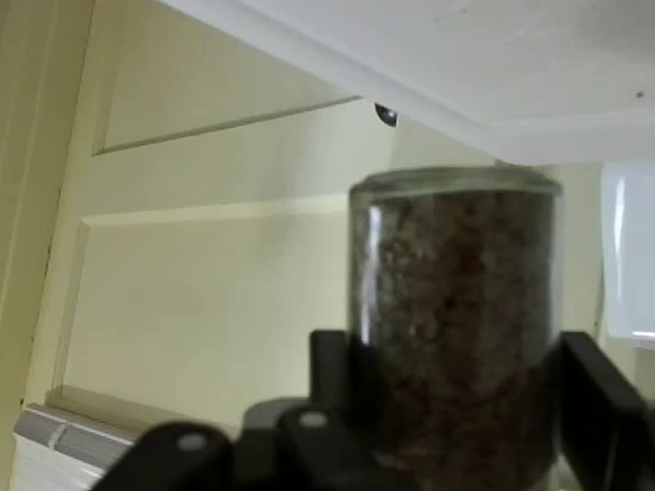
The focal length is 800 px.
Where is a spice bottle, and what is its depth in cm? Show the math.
Position in the image: (453, 227)
Edge pixels: (352, 360), (553, 361)
Apparent size = sqrt((553 - 352)**2 + (361 - 360)**2) = 201 px
Real size ~ 3.7 cm
Depth = focal length * real size / apparent size = 800 * 3.7 / 201 = 14.7 cm
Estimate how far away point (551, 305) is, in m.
0.150
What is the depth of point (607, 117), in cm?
24.4
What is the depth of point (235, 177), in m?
0.903
